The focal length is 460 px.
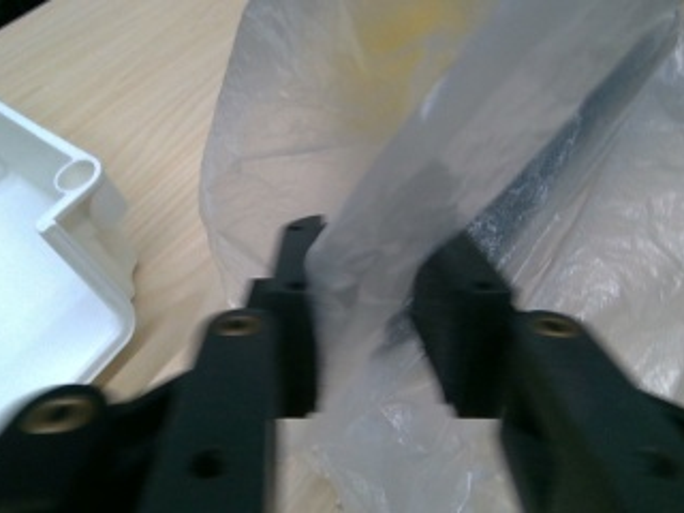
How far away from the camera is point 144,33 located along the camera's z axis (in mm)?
379

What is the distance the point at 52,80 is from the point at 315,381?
385 millimetres

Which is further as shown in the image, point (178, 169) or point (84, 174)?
point (178, 169)

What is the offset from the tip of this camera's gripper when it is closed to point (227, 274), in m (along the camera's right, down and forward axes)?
(-0.067, 0.003, 0.120)

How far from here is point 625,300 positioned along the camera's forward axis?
20.0 cm

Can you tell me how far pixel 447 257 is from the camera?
0.09 m

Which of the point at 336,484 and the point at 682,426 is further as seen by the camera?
the point at 336,484

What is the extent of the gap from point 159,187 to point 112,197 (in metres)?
0.10

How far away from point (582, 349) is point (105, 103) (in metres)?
0.36

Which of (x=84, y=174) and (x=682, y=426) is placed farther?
(x=84, y=174)

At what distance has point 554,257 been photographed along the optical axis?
211 mm

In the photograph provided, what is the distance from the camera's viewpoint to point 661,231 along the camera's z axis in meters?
0.22

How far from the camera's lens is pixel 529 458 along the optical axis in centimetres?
6.7

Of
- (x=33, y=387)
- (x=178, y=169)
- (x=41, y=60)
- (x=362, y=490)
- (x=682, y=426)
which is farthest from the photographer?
(x=41, y=60)

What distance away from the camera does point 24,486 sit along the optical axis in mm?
49

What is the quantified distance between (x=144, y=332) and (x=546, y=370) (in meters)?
0.21

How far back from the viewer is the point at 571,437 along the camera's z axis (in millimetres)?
55

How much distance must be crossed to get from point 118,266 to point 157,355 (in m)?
0.05

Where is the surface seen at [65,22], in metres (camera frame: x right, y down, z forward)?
(-0.246, -0.208, 0.404)

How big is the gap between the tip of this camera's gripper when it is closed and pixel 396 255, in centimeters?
1.5

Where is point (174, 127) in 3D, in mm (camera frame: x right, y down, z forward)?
(-113, -87, 309)

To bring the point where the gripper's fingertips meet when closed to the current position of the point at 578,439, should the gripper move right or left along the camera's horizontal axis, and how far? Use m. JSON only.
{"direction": "right", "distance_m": 0.018}

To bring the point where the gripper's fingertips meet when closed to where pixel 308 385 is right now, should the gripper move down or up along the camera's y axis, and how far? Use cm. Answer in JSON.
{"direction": "down", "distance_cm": 1.8}

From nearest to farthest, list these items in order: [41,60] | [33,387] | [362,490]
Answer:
1. [362,490]
2. [33,387]
3. [41,60]

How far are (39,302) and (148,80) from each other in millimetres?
186

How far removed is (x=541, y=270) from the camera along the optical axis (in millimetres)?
210

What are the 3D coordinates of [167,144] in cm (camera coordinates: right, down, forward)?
(-11.4, -7.4, 30.1)
